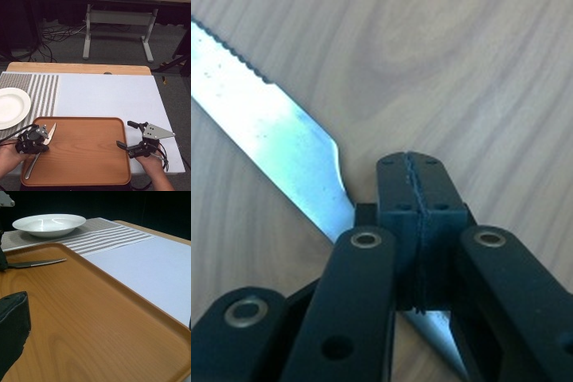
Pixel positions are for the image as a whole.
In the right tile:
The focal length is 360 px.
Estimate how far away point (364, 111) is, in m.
0.111
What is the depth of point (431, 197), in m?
0.082
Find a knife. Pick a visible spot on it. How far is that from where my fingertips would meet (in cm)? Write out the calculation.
Where the fingertips would meet: at (413, 205), depth ≈ 11.2 cm
Knife: at (260, 124), depth ≈ 10.8 cm
Forward = object depth - fingertip depth = 10.8 - 11.2 = -0.4 cm
Right of the fingertips ≈ -4.6 cm
Down from the fingertips ≈ -2.4 cm
Distance = sqrt(forward^2 + right^2 + down^2) = sqrt((-0.4)^2 + (-4.6)^2 + (-2.4)^2) = 5.2 cm
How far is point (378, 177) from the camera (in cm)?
9.2
